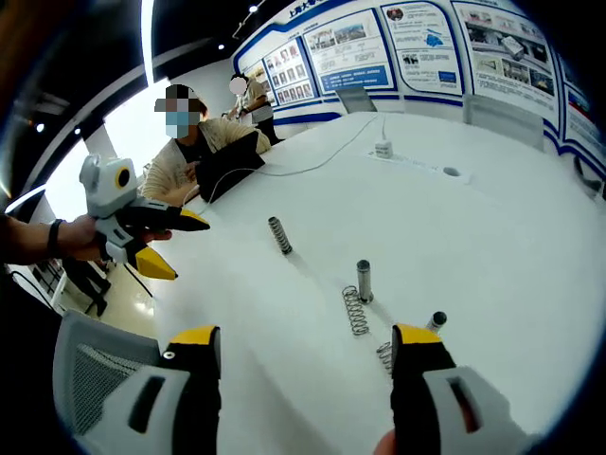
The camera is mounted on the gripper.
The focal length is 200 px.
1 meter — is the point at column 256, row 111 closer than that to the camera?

No.

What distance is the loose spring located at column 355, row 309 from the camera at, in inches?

Seen from the camera, the loose spring located at column 355, row 309 lies at a depth of 7.4 inches.

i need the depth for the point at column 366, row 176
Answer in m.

The point at column 366, row 176 is at a depth of 0.379 meters.

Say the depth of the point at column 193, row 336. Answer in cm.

In this image, the depth of the point at column 193, row 336 is roughly 11.6 centimeters.

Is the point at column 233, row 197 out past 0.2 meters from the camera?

Yes.

